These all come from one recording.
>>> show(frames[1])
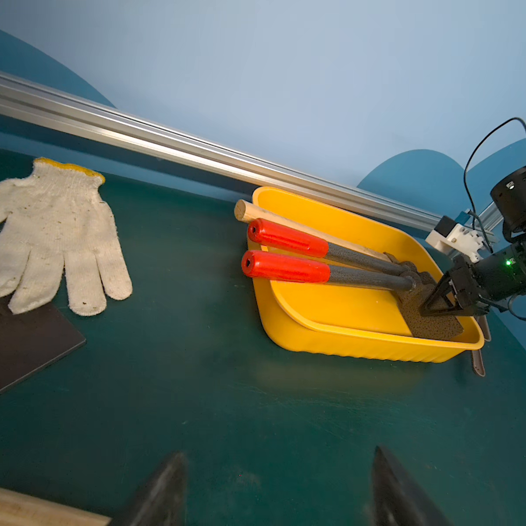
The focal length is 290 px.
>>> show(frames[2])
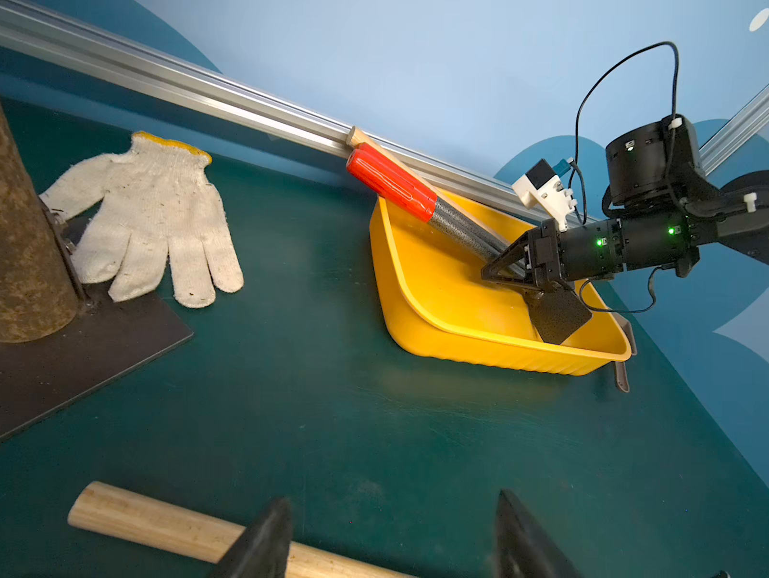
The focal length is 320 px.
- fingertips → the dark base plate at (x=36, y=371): 244 millimetres
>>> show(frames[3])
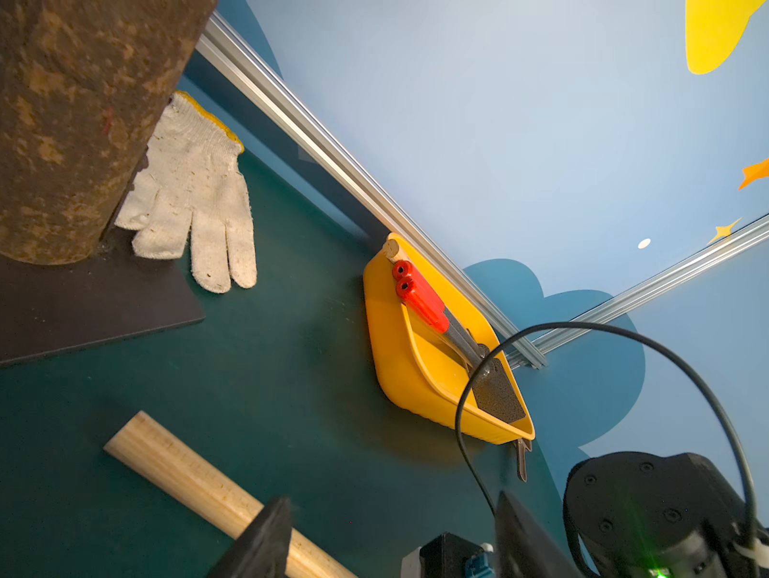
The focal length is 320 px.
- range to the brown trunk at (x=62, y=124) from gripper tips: 177 millimetres
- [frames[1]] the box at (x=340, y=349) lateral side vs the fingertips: right
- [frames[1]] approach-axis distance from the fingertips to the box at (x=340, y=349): 211 millimetres
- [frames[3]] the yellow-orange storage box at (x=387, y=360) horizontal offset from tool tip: left 5 millimetres
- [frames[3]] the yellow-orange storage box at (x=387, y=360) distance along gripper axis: 216 millimetres
